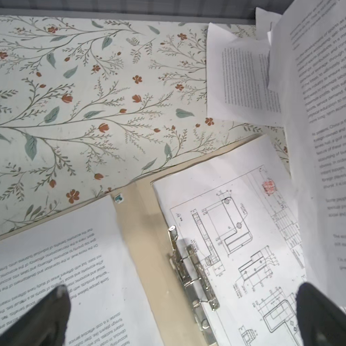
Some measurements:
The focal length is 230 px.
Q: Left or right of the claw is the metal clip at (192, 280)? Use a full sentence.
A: With respect to the fingers, the metal clip at (192, 280) is located on the right.
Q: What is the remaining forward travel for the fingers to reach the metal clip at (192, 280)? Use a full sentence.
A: The axial distance from the jaws to the metal clip at (192, 280) is 127 mm.
